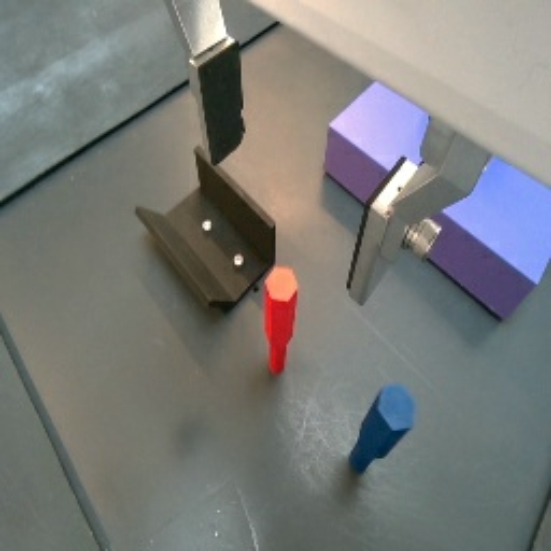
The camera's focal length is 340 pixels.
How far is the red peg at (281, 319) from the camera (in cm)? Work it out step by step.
True size ≈ 2.0 cm
Endpoints: (265, 319), (293, 319)
Size in pixels = 293 - 265 = 28 px
Distance from the camera = focal length * true size / size in pixels = 340 * 2.0 / 28 = 24.3 cm
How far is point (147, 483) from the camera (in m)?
0.268
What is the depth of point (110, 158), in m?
0.432
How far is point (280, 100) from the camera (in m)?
0.486
